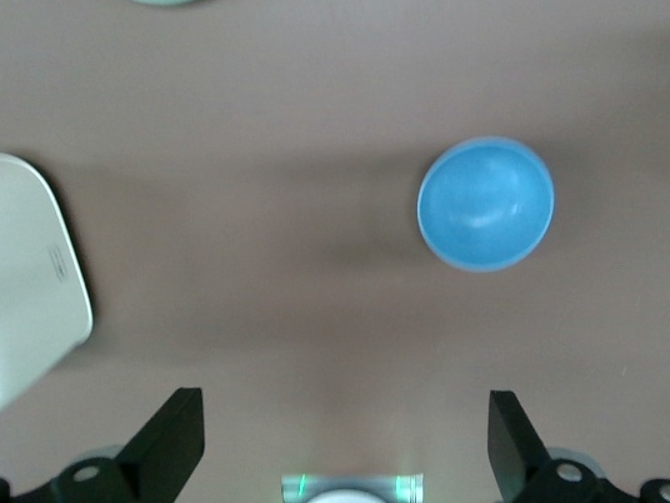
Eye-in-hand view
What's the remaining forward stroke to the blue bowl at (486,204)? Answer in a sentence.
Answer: In the pointing direction, the distance still to close between the jaws and the blue bowl at (486,204) is 36.2 centimetres.
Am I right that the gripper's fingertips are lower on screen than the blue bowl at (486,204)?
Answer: Yes.
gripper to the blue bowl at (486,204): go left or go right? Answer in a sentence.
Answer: To line up with the blue bowl at (486,204), the gripper must shift right.
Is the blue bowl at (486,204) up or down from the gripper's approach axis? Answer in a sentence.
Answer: To aim directly at the blue bowl at (486,204), the end effector must shift, in its own frame, up.
